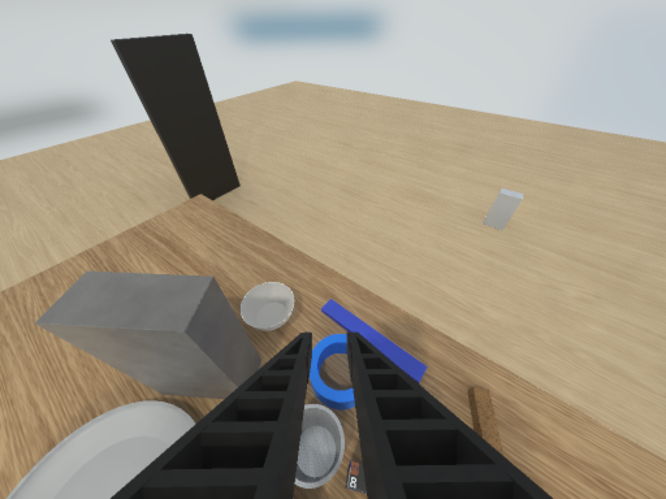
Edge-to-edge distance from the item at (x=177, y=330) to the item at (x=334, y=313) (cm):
15
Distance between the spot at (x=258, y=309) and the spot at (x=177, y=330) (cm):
29
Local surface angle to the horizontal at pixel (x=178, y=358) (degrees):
90
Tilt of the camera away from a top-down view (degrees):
45
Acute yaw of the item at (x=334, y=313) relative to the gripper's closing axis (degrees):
41
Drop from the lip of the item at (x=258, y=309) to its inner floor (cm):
5
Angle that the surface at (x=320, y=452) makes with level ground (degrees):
0
